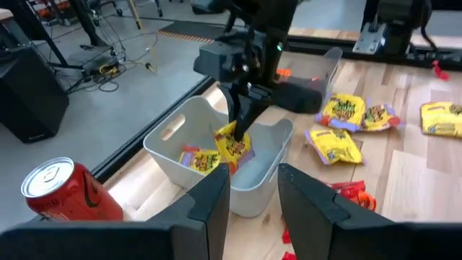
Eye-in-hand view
Which side of the packet @ (x=333, y=143) would I tap, right or left as seen in the image, to move it farther from the yellow candy @ (x=440, y=113)? Right
Imagine a barrier running down the right edge of the frame. Which would be nearer to it sideways, the packet @ (x=333, y=143) or the yellow candy @ (x=440, y=113)? The yellow candy
